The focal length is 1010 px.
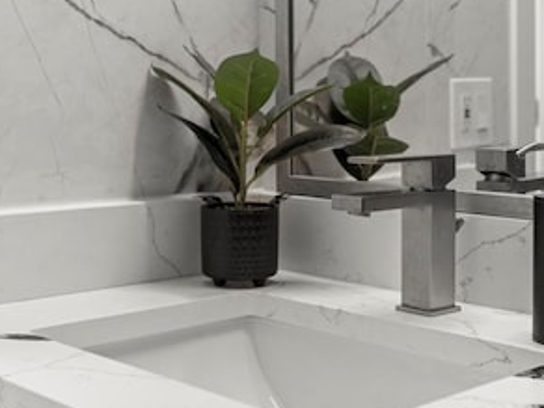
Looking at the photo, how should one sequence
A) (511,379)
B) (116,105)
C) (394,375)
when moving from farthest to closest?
(116,105)
(394,375)
(511,379)

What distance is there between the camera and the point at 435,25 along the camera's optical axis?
1.29 m

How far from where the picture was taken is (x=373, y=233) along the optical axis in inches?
53.1

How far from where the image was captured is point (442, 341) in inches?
43.3

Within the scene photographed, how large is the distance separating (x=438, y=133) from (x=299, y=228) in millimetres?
275

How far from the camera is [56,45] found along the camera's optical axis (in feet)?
4.30

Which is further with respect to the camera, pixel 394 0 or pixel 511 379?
pixel 394 0

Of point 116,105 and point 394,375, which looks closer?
point 394,375

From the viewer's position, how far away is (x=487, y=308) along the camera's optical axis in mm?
1206

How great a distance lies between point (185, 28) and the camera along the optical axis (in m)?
1.44

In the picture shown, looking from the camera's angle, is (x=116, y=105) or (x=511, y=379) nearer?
(x=511, y=379)

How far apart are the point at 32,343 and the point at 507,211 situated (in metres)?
0.56

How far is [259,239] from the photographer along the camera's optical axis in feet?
4.42

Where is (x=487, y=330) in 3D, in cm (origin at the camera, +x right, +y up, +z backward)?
(23, -14, -110)

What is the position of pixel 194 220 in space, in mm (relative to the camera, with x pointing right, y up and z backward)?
(-110, -24, -1447)

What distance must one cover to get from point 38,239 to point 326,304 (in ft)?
1.22

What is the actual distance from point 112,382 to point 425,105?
0.59 metres

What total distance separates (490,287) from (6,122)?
0.63m

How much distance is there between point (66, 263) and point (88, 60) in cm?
27

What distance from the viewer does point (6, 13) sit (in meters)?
1.26

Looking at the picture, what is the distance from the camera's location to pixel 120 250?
136cm

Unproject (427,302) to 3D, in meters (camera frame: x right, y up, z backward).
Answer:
(0.18, -0.11, -1.17)

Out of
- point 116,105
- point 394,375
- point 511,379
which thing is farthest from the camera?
point 116,105
